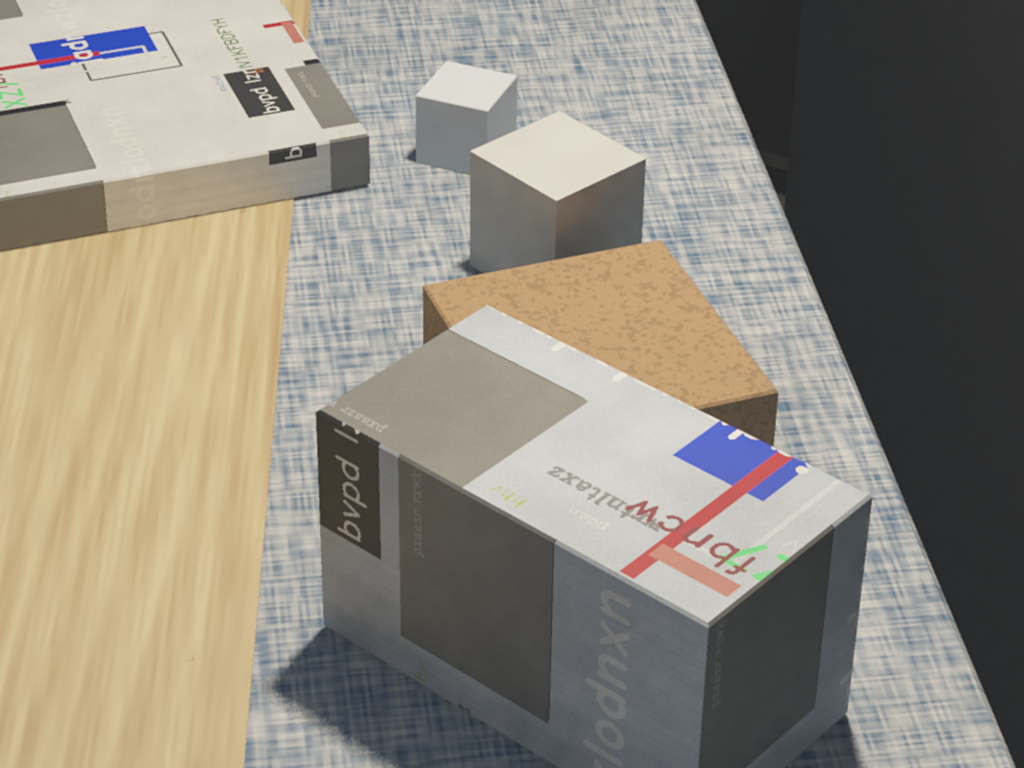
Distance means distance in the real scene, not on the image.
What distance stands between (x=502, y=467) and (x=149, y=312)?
0.726 feet

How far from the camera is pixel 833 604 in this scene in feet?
2.179

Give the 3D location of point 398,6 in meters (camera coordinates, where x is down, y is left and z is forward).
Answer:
(-0.146, 0.044, 1.025)

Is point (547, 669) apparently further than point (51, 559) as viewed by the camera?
No

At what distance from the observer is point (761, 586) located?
0.628m

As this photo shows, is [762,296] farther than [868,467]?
Yes

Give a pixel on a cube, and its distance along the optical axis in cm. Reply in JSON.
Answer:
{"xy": [462, 114], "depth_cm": 90.9}

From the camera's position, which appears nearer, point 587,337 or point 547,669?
point 547,669

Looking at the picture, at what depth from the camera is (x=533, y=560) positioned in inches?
25.53

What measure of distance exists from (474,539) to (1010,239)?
527mm

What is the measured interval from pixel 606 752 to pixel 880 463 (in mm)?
167

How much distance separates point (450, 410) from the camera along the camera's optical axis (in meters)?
0.683

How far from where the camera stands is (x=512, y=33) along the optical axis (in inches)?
39.67

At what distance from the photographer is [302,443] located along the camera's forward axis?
31.23 inches

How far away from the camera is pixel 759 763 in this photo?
0.668 metres

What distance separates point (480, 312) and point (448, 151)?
0.210 meters

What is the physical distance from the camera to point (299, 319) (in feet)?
2.780

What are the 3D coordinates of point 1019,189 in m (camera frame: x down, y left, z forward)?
(-0.082, -0.214, 1.112)

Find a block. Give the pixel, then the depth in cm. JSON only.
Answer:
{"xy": [552, 195], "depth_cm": 82.8}
